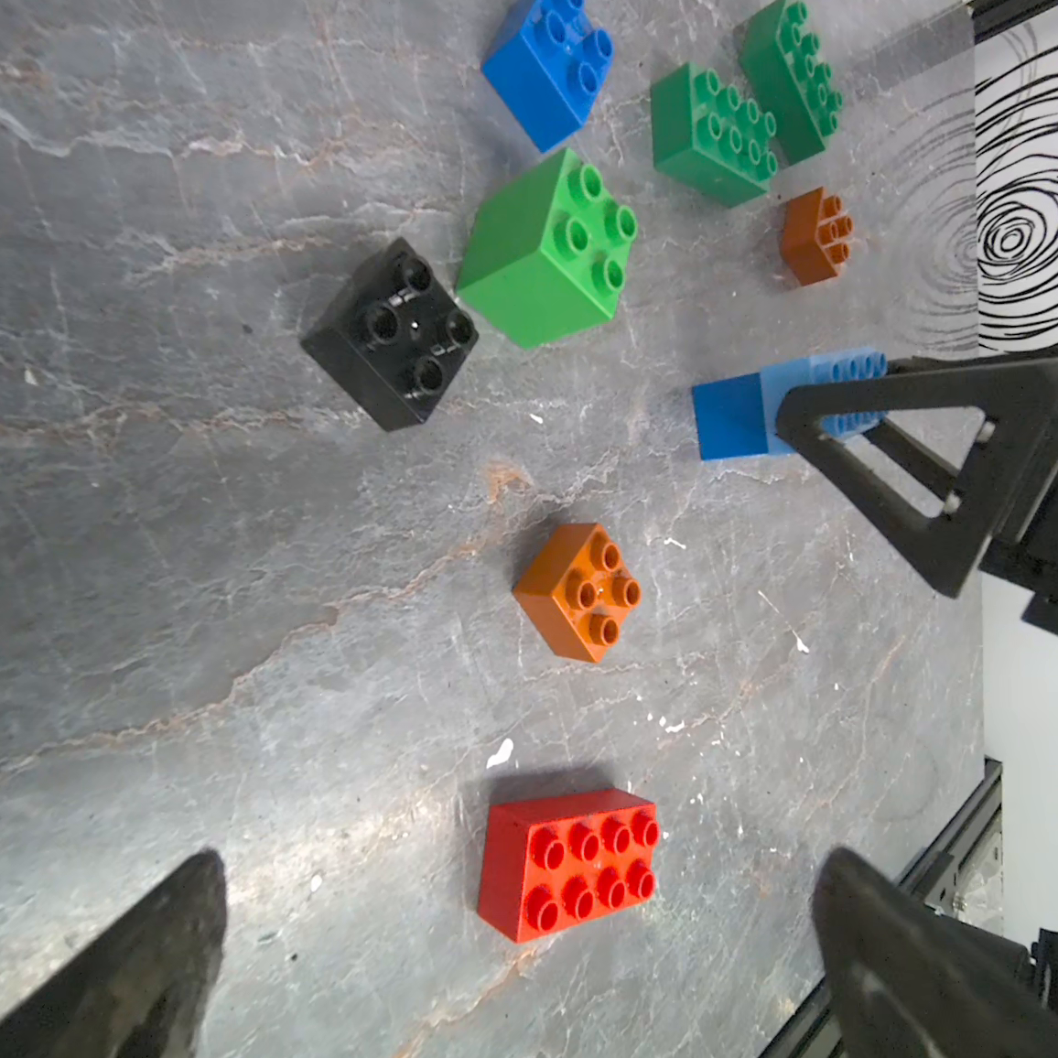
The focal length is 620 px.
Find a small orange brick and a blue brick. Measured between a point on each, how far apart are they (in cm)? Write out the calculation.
Small orange brick: at (579, 594), depth ≈ 19.0 cm
Blue brick: at (549, 59), depth ≈ 18.8 cm
Offset across the image ≈ 15.4 cm
Depth offset = 19.0 − 18.8 = 0.2 cm
Straight-line distance = √(offset across the image² + depth offset²) = √(15.4² + 0.2²) = 15.4 cm
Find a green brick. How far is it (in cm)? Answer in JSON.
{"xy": [549, 246], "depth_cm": 16.1}
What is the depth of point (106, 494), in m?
0.13
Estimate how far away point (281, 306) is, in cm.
15.2
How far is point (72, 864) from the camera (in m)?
0.12
